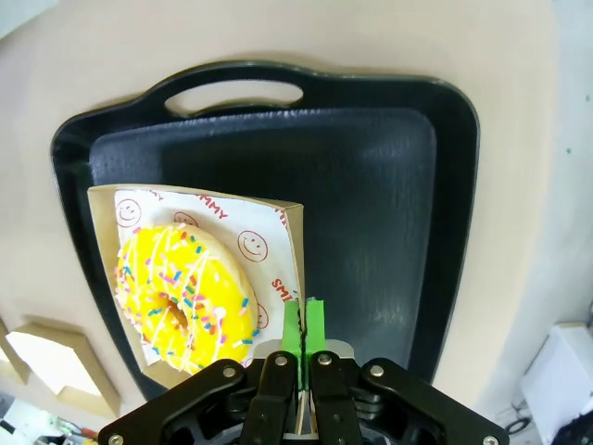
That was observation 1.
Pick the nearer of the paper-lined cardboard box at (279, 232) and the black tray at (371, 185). The paper-lined cardboard box.
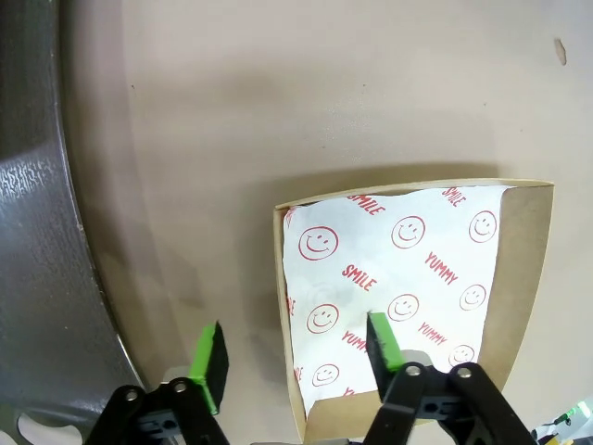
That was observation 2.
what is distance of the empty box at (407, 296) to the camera About 6.7 in.
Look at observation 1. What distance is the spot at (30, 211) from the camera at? About 9.8 in.
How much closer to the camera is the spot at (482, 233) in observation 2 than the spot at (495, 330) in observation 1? 4.0 in.
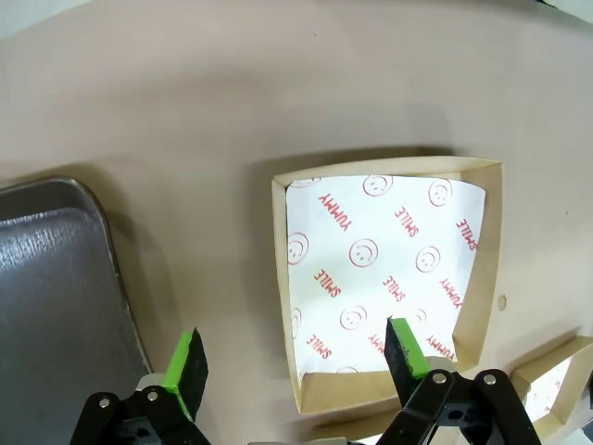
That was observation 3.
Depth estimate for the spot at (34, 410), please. About 7.5 in.
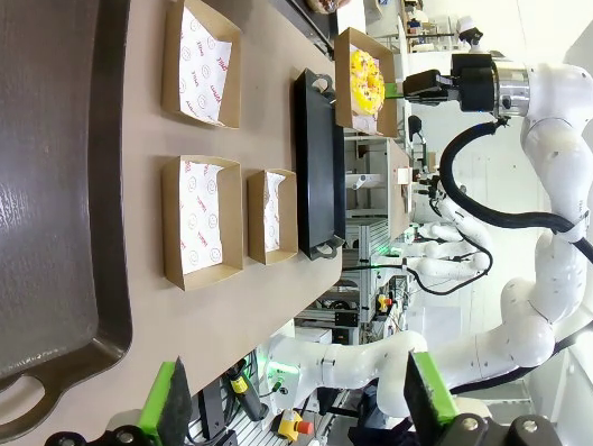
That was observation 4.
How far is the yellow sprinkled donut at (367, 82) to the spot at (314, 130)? About 14.2 in.
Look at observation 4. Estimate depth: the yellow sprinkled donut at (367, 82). About 20.8 in.
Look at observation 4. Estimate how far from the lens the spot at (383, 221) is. About 101.1 in.
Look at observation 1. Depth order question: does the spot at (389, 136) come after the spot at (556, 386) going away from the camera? No.
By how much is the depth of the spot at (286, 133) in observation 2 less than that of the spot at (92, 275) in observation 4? 7.3 in.
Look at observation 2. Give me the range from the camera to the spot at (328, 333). About 6.9 in.
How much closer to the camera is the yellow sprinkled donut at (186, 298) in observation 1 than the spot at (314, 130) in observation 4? 28.8 in.
